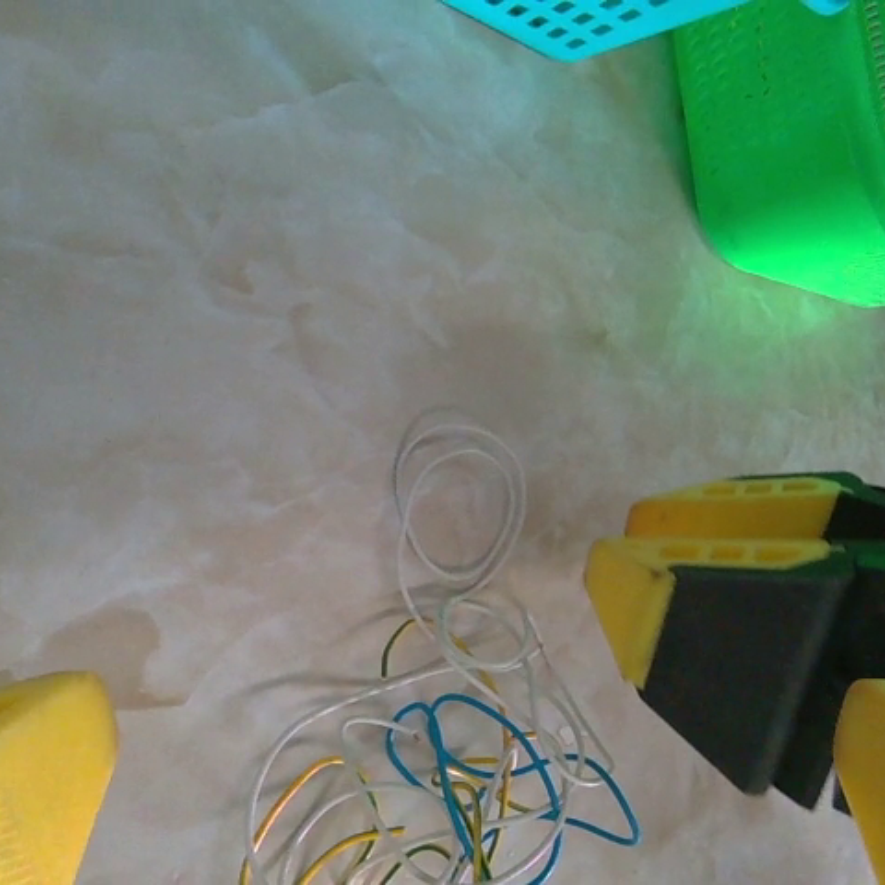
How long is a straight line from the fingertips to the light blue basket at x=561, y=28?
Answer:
It's 27.3 cm.
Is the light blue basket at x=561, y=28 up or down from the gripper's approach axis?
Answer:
It's up in the gripper's frame.
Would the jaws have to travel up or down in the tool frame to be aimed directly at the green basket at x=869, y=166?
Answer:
The gripper should go up.
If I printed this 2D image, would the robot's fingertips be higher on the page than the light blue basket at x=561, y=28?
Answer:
No.
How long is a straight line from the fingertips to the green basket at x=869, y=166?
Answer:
It's 26.5 cm.
